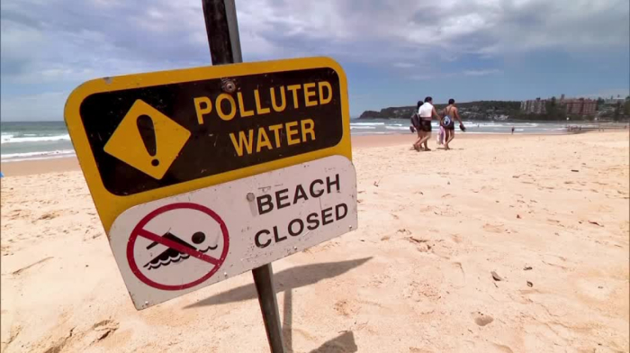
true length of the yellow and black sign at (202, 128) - 56 centimetres.
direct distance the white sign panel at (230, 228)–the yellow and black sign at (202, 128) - 23 centimetres.
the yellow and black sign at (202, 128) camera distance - 71 centimetres.
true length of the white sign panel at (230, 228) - 57 centimetres.
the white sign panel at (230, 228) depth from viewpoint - 79 centimetres.
